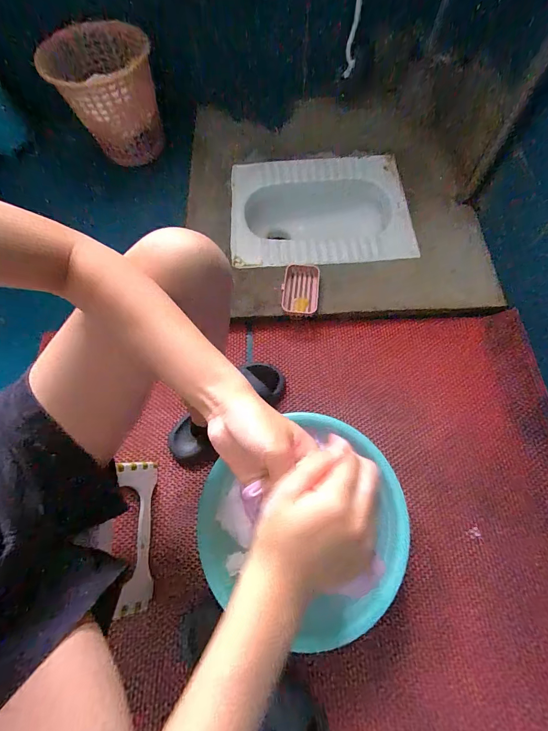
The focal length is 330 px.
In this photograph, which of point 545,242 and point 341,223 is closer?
point 545,242

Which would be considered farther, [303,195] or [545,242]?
[303,195]

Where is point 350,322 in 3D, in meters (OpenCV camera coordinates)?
(0.194, -0.111, 0.802)

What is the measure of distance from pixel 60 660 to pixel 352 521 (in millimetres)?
336

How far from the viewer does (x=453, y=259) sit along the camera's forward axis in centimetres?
76.0

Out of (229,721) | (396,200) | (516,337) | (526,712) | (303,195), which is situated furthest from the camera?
(303,195)

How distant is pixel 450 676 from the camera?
61.7 centimetres

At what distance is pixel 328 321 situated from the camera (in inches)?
31.73

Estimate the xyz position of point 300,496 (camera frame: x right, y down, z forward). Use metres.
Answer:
(0.019, 0.087, 0.227)

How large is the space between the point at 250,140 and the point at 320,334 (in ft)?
1.970

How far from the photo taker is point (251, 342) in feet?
2.755

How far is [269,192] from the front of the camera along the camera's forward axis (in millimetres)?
984

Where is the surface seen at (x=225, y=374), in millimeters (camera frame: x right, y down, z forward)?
(-41, 6, 285)

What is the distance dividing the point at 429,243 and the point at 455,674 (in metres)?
0.885

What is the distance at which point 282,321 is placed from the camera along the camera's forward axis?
31.86 inches

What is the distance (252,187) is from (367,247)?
16.07 inches

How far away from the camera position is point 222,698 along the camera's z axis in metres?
0.204

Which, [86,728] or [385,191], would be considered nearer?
[86,728]

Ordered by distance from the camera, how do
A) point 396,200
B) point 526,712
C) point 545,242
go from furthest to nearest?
1. point 396,200
2. point 545,242
3. point 526,712

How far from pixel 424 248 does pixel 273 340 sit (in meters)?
0.444

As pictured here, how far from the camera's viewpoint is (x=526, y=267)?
0.723 m

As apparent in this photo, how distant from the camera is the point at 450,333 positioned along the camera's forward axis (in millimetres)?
776

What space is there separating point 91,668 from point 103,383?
288mm
